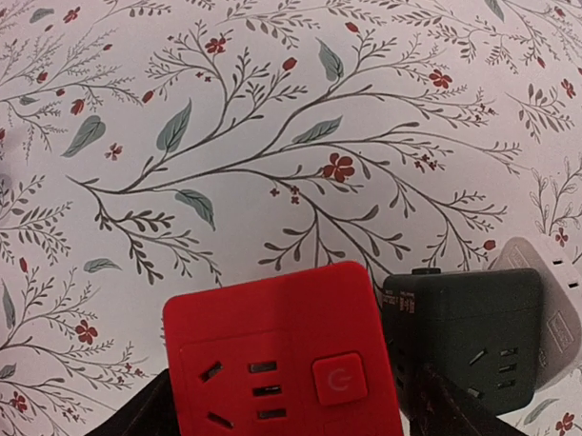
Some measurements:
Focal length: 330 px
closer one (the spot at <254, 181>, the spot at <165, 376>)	the spot at <165, 376>
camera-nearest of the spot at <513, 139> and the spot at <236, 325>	the spot at <236, 325>
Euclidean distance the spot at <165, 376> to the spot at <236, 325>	3.2 centimetres
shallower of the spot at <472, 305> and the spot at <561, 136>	the spot at <472, 305>
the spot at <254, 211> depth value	15.8 centimetres
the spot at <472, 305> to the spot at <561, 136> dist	17.2 centimetres
